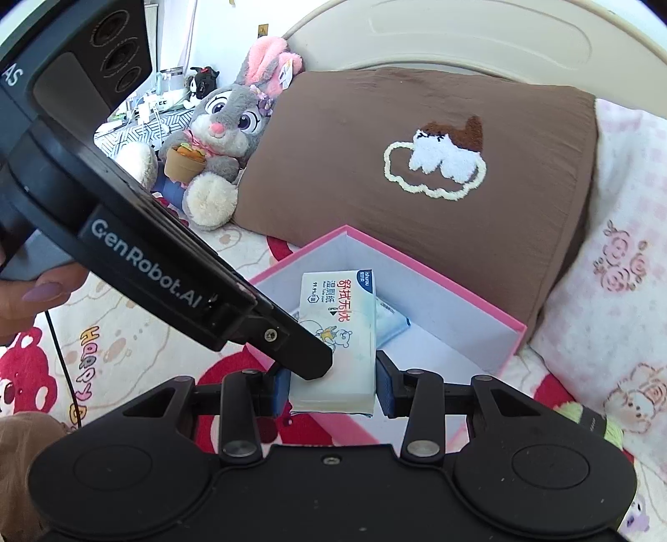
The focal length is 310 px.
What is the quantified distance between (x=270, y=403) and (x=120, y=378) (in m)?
0.410

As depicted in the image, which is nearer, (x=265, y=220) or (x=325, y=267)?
(x=325, y=267)

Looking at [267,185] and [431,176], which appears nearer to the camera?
[431,176]

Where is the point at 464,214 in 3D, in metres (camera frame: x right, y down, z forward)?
(0.164, -0.091, 0.347)

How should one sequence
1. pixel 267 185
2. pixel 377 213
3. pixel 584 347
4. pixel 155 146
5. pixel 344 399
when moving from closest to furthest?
pixel 344 399, pixel 584 347, pixel 377 213, pixel 267 185, pixel 155 146

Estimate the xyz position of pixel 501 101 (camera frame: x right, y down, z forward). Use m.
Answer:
(0.213, -0.234, 0.291)

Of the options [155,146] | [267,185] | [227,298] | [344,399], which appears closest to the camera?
[227,298]

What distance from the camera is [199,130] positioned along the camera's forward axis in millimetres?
590

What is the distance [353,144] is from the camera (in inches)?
17.63

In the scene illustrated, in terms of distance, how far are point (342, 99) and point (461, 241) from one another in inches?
13.02

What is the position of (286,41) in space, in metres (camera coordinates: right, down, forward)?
(-0.108, -0.616, 0.587)

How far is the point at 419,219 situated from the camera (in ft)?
1.283

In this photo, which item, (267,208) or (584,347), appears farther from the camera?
(267,208)

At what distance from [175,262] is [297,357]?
6.6 cm

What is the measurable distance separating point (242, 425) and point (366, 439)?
0.675 ft

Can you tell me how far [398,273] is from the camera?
0.412 meters

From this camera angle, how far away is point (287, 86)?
58.8cm

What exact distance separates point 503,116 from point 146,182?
2.230ft

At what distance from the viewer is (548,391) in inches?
13.30

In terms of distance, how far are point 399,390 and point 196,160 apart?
0.646 m

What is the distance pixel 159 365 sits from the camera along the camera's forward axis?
39.7cm

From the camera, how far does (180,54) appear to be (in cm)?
128.0

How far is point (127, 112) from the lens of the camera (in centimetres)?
104.6
